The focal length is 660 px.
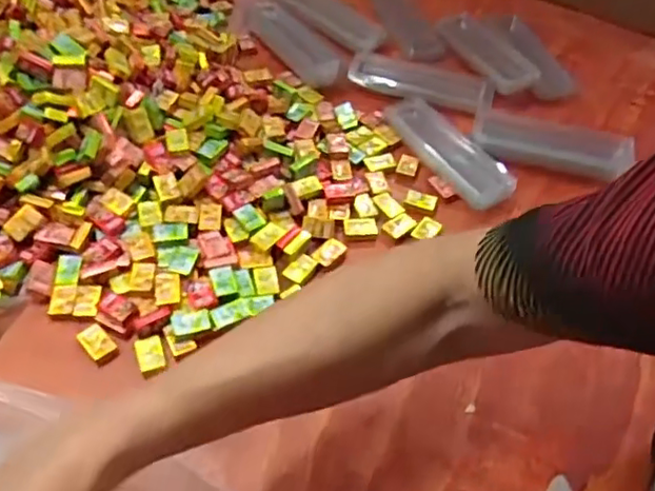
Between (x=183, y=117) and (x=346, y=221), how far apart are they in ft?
0.567

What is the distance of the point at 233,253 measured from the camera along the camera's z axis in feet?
1.607

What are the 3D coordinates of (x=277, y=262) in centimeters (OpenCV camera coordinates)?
(-3.8, 1.3, 49.9)

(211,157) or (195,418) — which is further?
(211,157)

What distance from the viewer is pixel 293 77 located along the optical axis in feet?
2.122

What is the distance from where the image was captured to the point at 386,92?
2.057ft

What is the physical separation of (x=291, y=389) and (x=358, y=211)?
24.9cm

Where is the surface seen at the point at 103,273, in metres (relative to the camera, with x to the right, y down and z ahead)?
(-0.160, 0.020, 0.473)

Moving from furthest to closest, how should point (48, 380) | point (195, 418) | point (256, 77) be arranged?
point (256, 77), point (48, 380), point (195, 418)

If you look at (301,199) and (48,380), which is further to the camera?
(301,199)

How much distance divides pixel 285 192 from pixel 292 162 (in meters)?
0.033

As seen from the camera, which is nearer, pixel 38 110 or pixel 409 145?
pixel 38 110

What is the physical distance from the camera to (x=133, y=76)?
22.08 inches

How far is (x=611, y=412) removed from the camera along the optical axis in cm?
44.9

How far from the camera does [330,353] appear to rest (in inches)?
12.20

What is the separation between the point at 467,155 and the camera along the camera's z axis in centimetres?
57.1

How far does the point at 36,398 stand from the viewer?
1.128 ft

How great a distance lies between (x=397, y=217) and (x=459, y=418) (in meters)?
0.169

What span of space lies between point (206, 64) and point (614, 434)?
0.451 metres

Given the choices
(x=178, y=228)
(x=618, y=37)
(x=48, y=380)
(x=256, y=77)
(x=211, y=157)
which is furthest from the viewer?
(x=618, y=37)

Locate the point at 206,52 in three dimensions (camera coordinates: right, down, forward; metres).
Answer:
(-0.113, -0.181, 0.619)

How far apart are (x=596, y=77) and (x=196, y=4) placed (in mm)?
426

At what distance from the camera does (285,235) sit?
0.504 metres
